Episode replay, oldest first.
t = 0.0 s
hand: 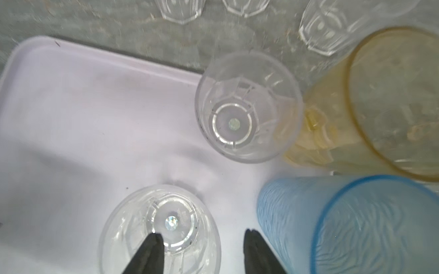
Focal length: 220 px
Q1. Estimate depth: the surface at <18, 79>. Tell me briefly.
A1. I'd say 0.240 m.

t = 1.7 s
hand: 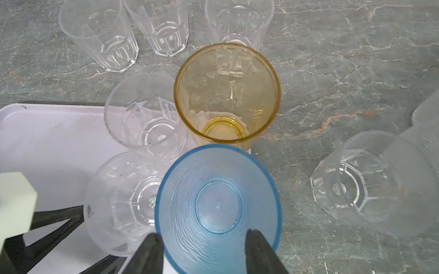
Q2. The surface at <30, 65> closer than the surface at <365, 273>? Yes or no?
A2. No

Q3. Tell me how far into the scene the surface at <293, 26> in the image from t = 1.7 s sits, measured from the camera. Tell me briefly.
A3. The surface at <293, 26> in the image from t = 1.7 s sits about 0.359 m away.

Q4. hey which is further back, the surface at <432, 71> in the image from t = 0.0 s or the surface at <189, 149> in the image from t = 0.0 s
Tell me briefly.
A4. The surface at <189, 149> in the image from t = 0.0 s.

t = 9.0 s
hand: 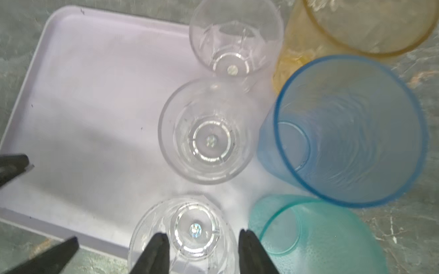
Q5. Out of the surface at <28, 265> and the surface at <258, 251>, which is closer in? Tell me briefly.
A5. The surface at <258, 251> is closest.

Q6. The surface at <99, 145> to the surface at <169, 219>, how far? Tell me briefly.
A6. That's roughly 0.121 m.

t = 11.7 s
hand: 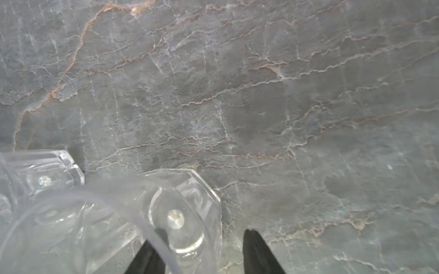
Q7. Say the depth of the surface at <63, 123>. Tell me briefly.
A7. The surface at <63, 123> sits about 0.177 m away.

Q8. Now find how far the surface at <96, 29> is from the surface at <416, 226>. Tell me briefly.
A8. About 0.245 m apart.

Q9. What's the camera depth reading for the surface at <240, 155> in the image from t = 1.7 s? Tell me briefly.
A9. I'd estimate 0.159 m.

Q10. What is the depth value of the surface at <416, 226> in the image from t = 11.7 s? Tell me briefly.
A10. That's 0.136 m.

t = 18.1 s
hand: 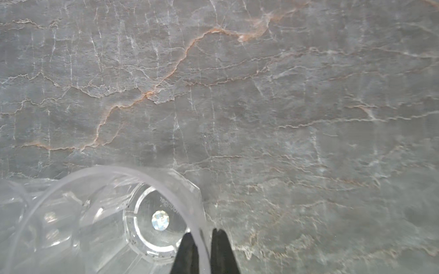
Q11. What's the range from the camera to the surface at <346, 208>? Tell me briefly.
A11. Somewhere near 0.180 m.

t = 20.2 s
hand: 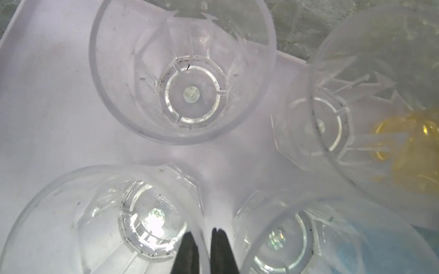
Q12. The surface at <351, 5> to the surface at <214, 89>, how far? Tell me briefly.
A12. I get 0.144 m.

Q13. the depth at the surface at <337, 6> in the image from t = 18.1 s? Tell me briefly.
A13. Somewhere near 0.186 m.

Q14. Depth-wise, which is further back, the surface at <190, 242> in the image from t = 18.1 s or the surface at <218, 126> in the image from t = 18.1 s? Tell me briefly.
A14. That would be the surface at <218, 126> in the image from t = 18.1 s.

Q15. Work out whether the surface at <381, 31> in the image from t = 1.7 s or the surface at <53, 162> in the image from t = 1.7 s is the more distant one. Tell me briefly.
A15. The surface at <381, 31> in the image from t = 1.7 s is further.

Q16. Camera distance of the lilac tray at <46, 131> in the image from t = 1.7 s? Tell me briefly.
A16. 0.310 m, roughly.

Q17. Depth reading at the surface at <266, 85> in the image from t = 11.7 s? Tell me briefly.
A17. 0.146 m from the camera.

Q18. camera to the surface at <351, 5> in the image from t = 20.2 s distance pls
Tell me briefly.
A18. It's roughly 0.202 m from the lens.

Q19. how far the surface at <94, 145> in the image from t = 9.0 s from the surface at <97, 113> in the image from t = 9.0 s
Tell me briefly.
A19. approx 0.039 m

